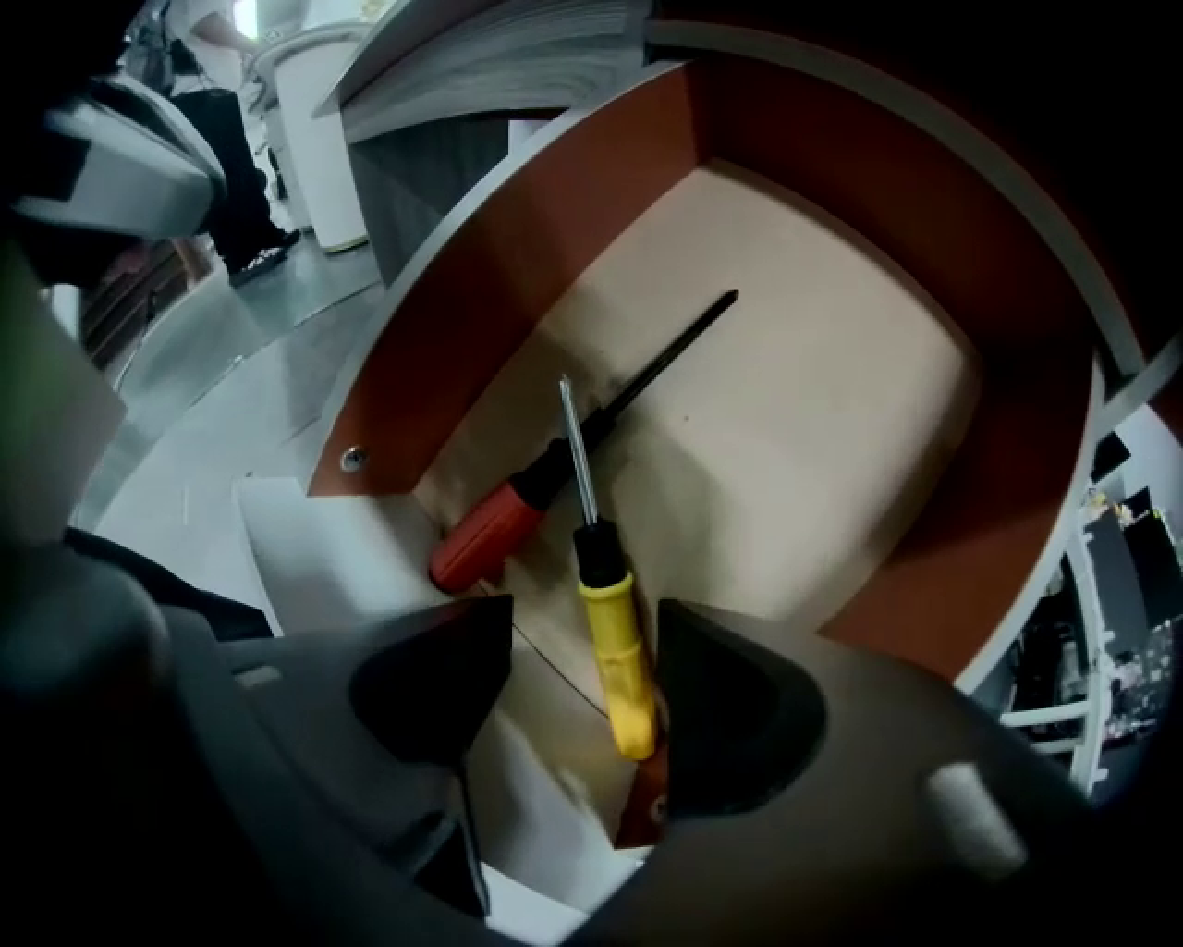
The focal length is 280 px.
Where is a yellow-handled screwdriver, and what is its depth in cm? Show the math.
Pixel: (605, 579)
Endpoints: (579, 572), (625, 564)
Apparent size = √((625 - 579)² + (572 - 564)²) = 47 px
True size ≈ 1.7 cm
Depth = focal length × true size / apparent size = 280 × 1.7 / 47 = 10.1 cm
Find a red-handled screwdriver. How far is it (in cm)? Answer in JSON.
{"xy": [507, 518], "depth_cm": 10.3}
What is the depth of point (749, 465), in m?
0.10
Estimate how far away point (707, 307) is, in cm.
10.2
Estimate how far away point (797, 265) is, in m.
0.09
